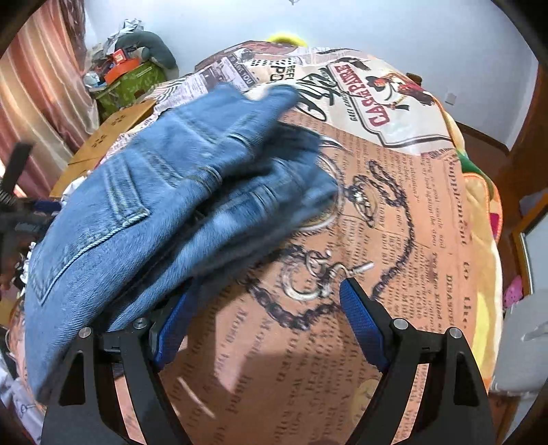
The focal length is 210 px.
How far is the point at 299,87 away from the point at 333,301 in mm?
349

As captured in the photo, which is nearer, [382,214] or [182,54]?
[382,214]

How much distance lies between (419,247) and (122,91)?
5.848 feet

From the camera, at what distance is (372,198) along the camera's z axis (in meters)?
0.218

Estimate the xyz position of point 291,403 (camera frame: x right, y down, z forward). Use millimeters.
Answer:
(14, 104, 92)

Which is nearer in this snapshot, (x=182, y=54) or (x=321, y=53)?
(x=321, y=53)

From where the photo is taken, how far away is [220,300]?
0.128m

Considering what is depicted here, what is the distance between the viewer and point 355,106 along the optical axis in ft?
1.037

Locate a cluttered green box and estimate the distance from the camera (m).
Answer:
[130, 82], 1.001 m

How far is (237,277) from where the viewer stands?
0.138m

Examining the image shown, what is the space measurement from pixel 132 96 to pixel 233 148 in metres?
1.629

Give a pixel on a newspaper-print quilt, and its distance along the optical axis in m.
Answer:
(411, 240), 0.193 m

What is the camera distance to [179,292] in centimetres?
9.4

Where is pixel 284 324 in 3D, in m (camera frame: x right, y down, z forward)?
(0.010, 0.062, 0.123)

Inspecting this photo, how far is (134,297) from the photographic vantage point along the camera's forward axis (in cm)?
8.5

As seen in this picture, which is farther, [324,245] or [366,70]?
[366,70]

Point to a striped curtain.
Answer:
(38, 103)

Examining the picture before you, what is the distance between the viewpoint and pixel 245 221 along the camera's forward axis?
0.383 ft

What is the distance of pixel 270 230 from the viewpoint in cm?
14.3

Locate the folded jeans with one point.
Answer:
(154, 212)

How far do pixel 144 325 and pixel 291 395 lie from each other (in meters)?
0.092
